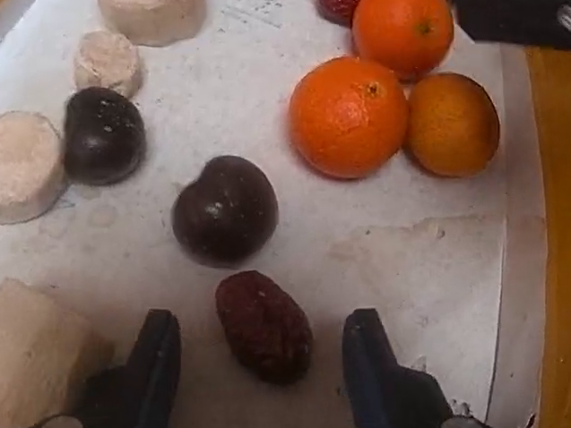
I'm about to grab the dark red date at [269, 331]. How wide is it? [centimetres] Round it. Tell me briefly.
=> The dark red date at [269, 331] is roughly 2 centimetres across.
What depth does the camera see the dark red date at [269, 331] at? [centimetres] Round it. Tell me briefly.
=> The camera is separated from the dark red date at [269, 331] by 12 centimetres.
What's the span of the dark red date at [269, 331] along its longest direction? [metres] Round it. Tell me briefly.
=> The longest measurement of the dark red date at [269, 331] is around 0.03 metres.
